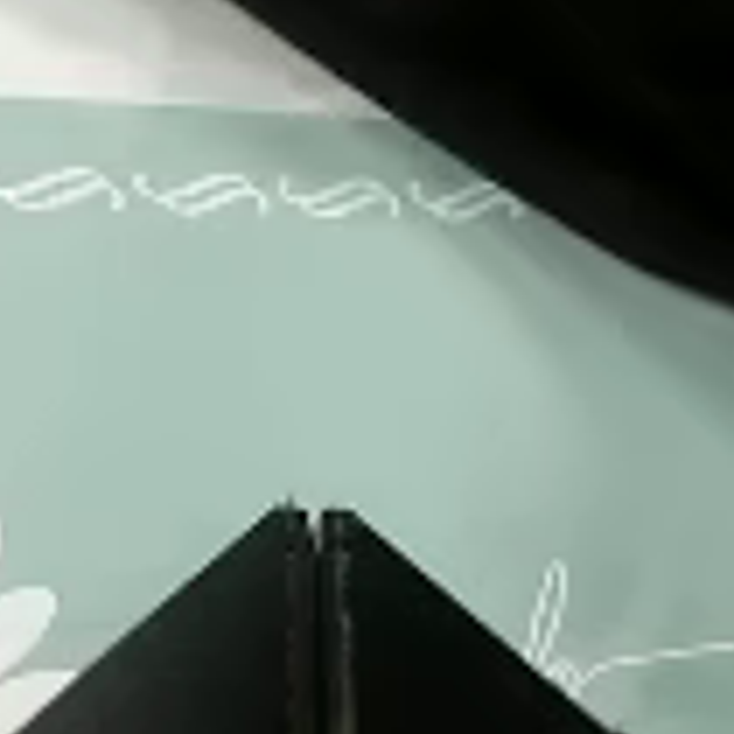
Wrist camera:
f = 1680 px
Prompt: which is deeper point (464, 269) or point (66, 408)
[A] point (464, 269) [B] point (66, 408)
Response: A

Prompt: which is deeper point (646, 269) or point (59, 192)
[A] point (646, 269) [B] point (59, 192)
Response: A

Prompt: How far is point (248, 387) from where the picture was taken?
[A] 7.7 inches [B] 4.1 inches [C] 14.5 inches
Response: C

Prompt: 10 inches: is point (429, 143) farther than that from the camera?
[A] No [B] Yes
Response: B

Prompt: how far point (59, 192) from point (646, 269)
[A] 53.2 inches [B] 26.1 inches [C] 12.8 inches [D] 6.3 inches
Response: D

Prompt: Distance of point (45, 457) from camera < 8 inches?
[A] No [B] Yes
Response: A

